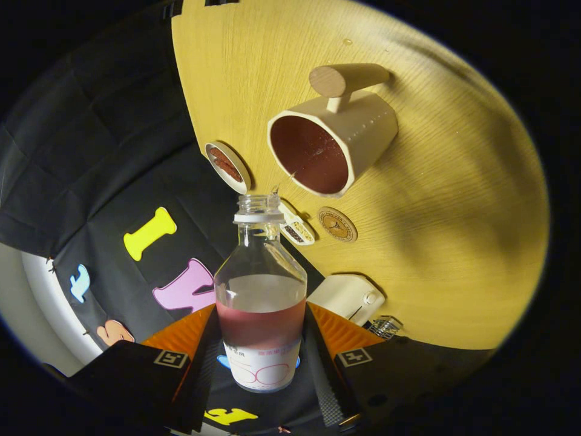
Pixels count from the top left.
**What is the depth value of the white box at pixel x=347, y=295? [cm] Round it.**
~41 cm

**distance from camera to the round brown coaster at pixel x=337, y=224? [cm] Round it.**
~40 cm

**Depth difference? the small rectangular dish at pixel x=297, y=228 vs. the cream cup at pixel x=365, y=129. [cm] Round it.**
~43 cm

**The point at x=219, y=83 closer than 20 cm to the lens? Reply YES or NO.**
NO

